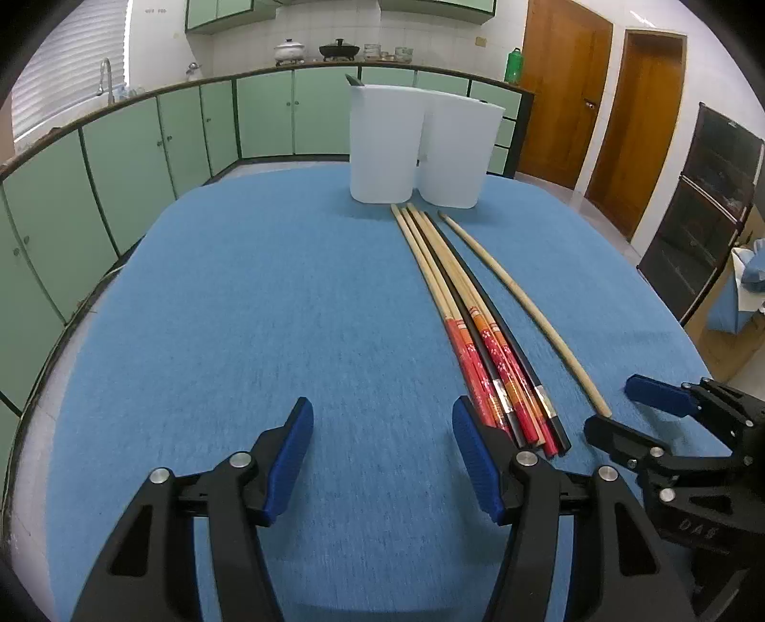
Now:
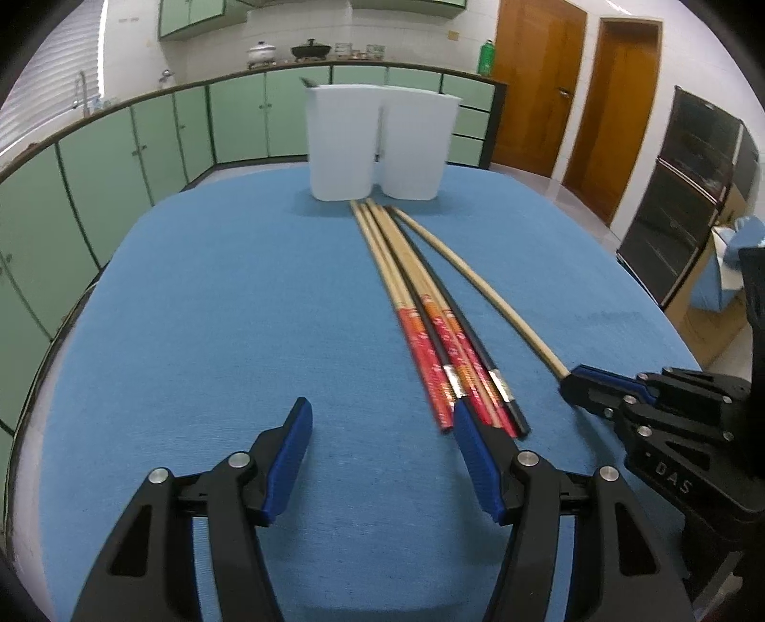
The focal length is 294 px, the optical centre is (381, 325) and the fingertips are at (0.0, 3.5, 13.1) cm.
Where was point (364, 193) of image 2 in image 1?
[404, 197]
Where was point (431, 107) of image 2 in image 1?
[475, 115]
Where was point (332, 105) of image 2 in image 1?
[378, 105]
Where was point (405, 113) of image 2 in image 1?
[450, 119]
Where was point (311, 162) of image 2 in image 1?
[352, 163]
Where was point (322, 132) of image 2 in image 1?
[366, 133]
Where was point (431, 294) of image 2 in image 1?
[478, 307]
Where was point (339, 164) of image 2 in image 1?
[381, 167]
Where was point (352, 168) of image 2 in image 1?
[394, 171]
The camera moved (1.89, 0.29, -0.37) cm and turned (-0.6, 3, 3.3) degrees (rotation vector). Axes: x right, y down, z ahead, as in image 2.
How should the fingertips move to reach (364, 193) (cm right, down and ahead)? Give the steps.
Match in image 1: (404, 197)
Lens distortion: too large to triangulate
Depth by eye ≈ 28.1 cm
Right of the camera ≈ -1.8 cm
Down from the camera ≈ -13.5 cm
Offset = (right, down, depth) − fingertips = (-1.8, -13.5, 28.1) − (0.0, 3.5, 13.1) = (-1.8, -17.0, 15.0) cm
Between the fingers? no
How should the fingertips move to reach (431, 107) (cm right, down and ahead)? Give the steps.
Match in image 1: (475, 115)
Lens distortion: too large to triangulate
Depth by eye ≈ 21.0 cm
Right of the camera ≈ 4.5 cm
Down from the camera ≈ -19.7 cm
Offset = (right, down, depth) − fingertips = (4.5, -19.7, 21.0) − (0.0, 3.5, 13.1) = (4.5, -23.2, 7.9) cm
Between the fingers? no
